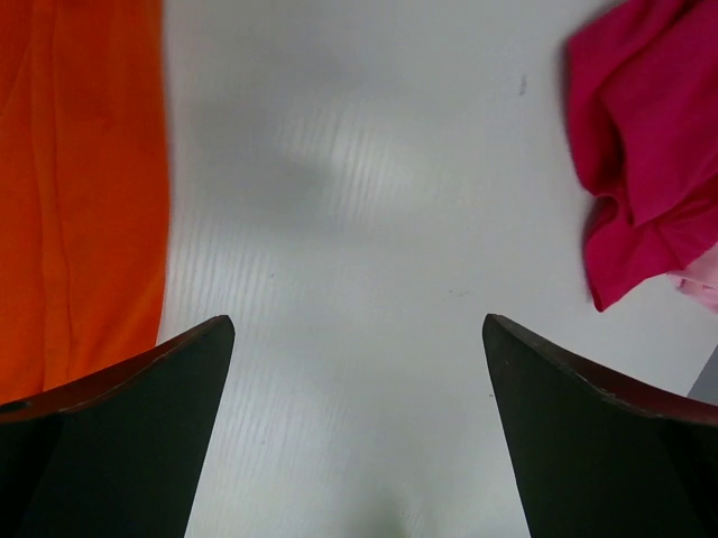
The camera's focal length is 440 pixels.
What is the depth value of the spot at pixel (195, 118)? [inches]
Roughly 9.3 inches.
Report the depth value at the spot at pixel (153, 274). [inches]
I'd say 10.0 inches.
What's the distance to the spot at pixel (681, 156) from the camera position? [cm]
The camera is 27.7 centimetres from the spot at pixel (681, 156).
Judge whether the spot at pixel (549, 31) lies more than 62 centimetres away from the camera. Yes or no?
no
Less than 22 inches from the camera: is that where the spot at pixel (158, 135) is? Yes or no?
yes
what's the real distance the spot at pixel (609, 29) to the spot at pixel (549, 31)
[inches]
Straight line: 1.3 inches.
